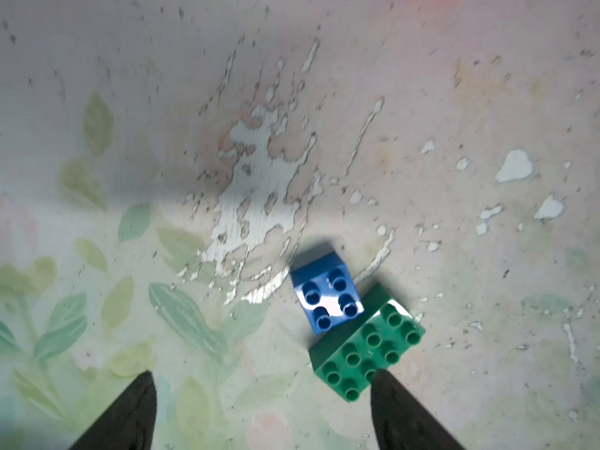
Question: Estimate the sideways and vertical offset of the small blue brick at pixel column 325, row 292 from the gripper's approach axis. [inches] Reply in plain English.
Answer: The alignment correction needed for the small blue brick at pixel column 325, row 292 in the gripper's own frame is 1.4 inches to the right and 1.0 inches down.

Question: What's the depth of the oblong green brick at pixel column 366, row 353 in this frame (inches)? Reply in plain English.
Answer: Close to 6.8 inches.

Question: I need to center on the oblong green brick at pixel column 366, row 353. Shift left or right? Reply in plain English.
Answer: right

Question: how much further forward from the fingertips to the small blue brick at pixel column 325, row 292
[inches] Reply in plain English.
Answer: Looks like 2.5 inches.

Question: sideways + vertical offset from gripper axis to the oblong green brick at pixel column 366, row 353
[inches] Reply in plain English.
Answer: To line the gripper up with the oblong green brick at pixel column 366, row 353 in its own frame, it should move 2.4 inches to the right and 2.4 inches down.

